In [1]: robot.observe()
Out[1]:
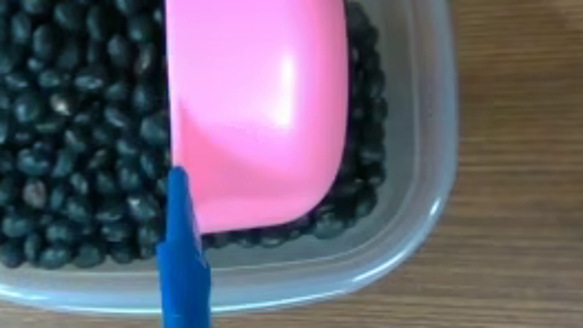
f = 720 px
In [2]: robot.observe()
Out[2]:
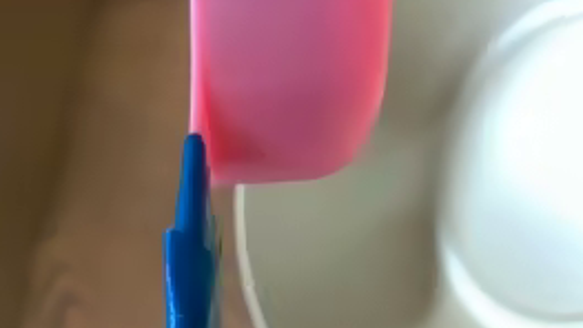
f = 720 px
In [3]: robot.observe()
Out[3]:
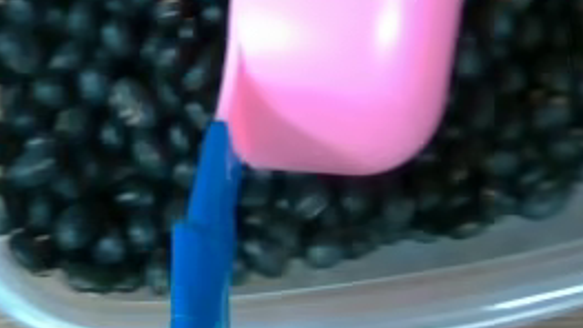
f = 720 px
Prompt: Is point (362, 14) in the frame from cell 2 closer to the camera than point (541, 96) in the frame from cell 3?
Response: yes

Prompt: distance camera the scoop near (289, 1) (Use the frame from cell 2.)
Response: 12.2 cm

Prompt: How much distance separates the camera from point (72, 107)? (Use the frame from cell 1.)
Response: 20.8 cm

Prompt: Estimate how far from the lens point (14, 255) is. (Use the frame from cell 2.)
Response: 91.1 cm

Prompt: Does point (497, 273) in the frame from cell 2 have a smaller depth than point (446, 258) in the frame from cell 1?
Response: yes

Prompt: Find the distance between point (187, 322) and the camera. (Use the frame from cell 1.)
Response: 8.4 cm

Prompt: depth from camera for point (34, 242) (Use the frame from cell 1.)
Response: 20.5 cm

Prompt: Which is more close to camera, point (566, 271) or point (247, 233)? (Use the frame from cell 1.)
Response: point (247, 233)

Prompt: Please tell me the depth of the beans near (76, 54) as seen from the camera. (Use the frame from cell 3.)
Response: 14.3 cm

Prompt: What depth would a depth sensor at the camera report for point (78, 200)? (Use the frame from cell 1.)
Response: 21.0 cm

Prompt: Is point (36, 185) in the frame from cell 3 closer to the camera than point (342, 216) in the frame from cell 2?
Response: yes

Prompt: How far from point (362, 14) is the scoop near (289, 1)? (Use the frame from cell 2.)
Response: 1.3 cm

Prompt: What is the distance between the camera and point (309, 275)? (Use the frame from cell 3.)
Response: 15.7 cm

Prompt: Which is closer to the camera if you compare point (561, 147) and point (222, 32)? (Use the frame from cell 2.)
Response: point (222, 32)

